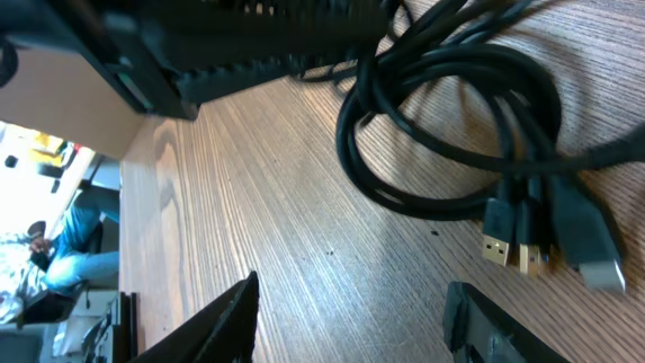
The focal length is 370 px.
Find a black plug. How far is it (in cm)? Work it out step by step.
Position in the image: (583, 221)
Endpoints: (579, 179), (593, 286)
Size in the image = √((593 − 579)² + (286 − 179)²) = 108 px
Actual size ≈ 4.2 cm
Depth = focal length × actual size / size in the image = 370 × 4.2 / 108 = 14.4 cm
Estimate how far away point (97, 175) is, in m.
2.009
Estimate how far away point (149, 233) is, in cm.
50.7
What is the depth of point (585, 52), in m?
0.171
